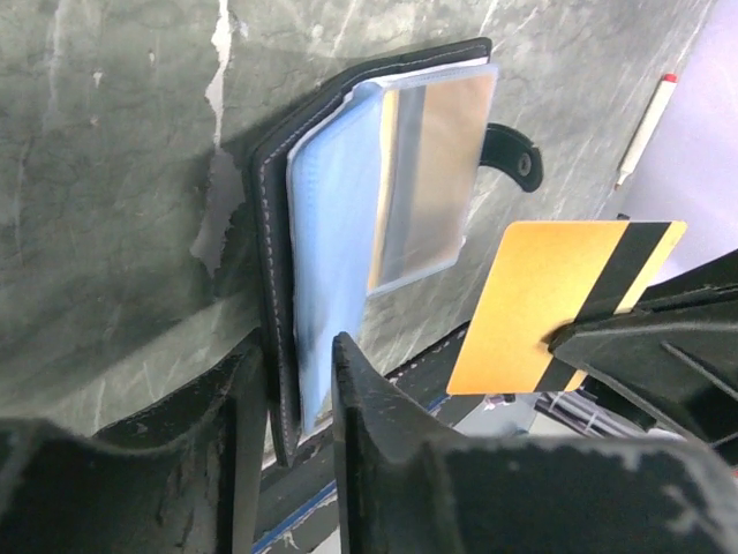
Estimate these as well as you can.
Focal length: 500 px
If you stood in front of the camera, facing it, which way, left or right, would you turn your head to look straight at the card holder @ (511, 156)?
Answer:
left
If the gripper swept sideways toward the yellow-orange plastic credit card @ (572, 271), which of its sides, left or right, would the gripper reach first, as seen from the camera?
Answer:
left
